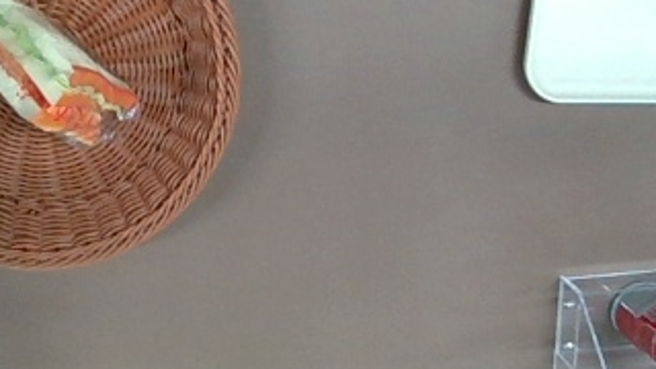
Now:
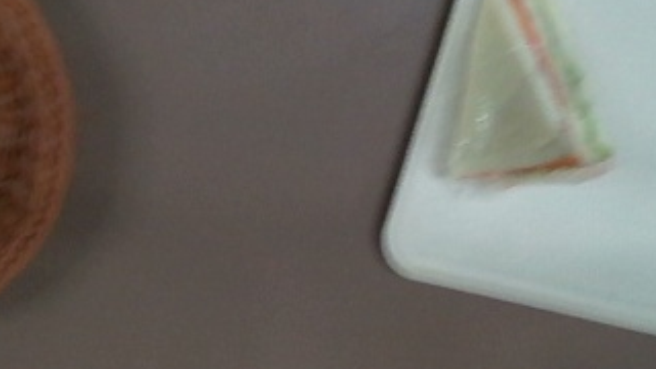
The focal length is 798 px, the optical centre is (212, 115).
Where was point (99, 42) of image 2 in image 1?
out of view
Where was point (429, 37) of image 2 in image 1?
out of view
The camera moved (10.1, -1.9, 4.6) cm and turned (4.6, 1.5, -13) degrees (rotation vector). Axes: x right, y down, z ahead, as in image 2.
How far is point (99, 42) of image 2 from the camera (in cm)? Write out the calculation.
Same point in image 1: out of view, so can't triangulate
Estimated depth ≈ 56.0 cm
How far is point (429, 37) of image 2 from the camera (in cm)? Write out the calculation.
Same point in image 1: out of view, so can't triangulate
Estimated depth ≈ 56.9 cm
